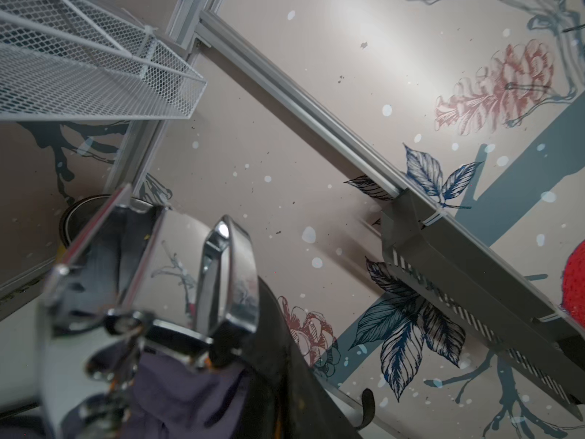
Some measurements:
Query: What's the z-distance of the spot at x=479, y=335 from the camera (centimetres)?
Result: Approximately 36.2 cm.
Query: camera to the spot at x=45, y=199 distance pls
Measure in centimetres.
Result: Approximately 33.0 cm.
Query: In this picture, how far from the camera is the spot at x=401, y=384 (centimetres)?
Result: Approximately 61.7 cm.
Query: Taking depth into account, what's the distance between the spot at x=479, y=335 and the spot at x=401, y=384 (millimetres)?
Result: Approximately 337 mm.
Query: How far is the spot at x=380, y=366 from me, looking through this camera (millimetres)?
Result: Approximately 603 mm.
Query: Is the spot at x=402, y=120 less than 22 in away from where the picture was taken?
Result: Yes.
